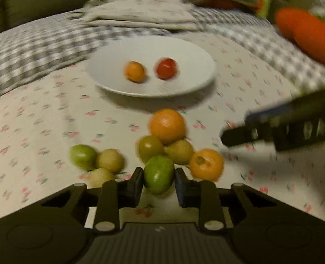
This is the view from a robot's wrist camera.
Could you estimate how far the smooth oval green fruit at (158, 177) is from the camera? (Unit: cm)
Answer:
About 13.5 centimeters.
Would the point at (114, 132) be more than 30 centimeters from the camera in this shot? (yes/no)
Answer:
No.
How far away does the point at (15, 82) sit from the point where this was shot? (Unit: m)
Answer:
About 0.279 meters.
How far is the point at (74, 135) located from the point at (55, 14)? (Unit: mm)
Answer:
About 717 millimeters.
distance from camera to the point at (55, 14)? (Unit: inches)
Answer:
About 23.0 inches.
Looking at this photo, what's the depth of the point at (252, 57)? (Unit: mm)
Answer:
About 355 millimeters.
